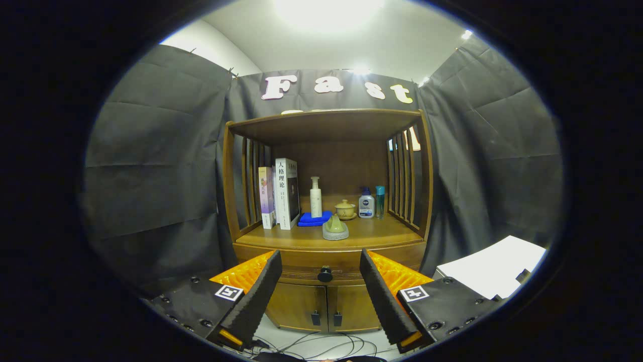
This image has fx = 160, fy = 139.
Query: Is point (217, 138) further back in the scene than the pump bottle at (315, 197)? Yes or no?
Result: yes
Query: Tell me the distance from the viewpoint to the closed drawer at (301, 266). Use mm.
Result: 385 millimeters
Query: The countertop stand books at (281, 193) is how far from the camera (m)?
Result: 0.523 meters
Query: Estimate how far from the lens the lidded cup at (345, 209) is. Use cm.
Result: 60.5 centimeters
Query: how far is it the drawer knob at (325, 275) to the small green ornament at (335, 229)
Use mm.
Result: 149 millimeters
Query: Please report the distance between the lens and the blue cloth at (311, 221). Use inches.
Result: 22.3 inches
